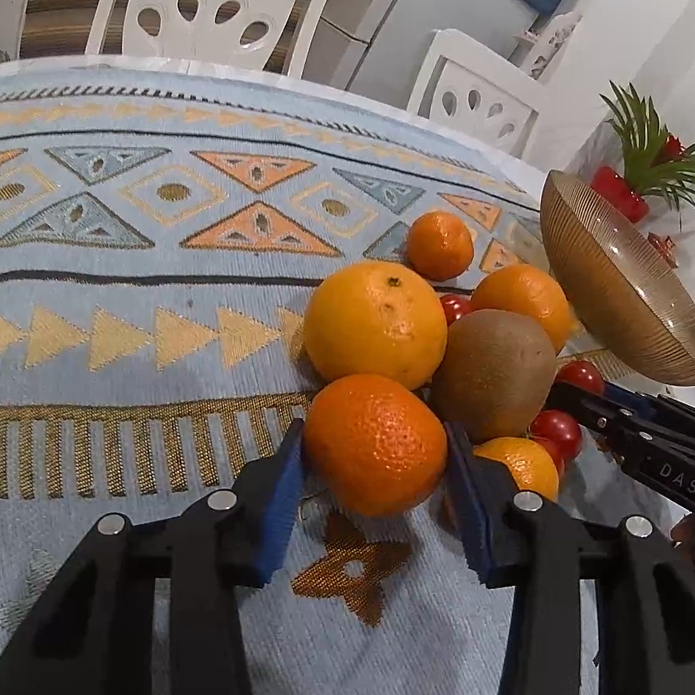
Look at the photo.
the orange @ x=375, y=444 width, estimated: 1.4 inches
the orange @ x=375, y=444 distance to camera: 3.9 inches
